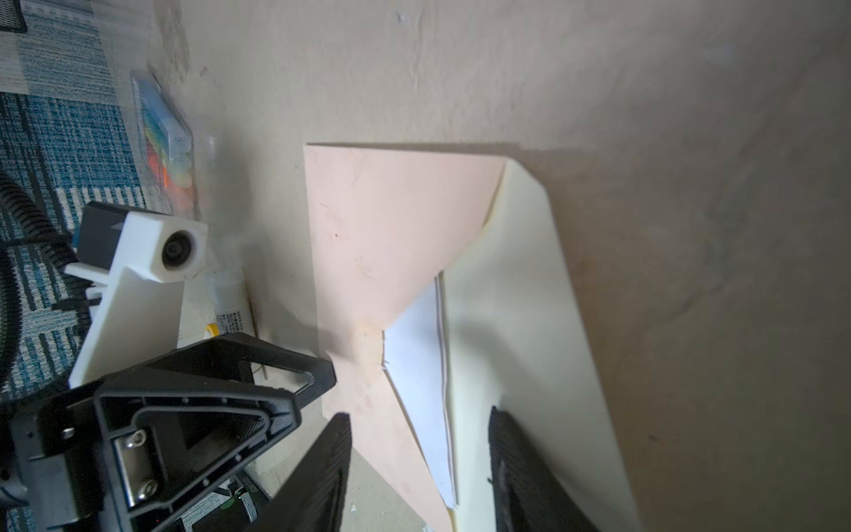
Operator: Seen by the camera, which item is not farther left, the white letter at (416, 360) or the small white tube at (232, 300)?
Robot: The white letter
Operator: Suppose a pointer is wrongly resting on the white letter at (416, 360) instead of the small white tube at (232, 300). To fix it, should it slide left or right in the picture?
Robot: Left
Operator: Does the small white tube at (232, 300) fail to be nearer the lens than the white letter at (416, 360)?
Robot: Yes
